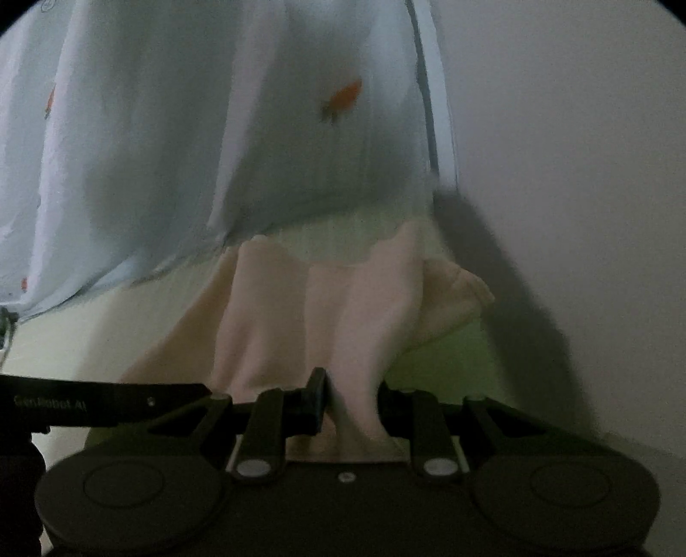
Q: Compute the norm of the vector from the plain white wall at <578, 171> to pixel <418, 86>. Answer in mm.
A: 294
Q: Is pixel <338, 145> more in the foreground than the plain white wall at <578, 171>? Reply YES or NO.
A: NO
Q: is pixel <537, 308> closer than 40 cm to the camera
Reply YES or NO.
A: YES
